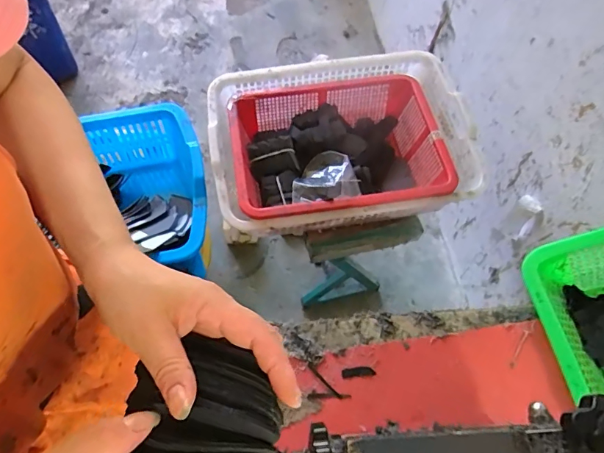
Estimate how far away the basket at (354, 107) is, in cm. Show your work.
Endpoints: (234, 175), (449, 151)
Physical span ≈ 43.6 cm
Span in the image = √((449 - 234)² + (175 - 151)²) = 216 px
Focal length ≈ 430 px
Depth = focal length × physical span / span in the image = 430 × 43.6 / 216 = 86.8 cm
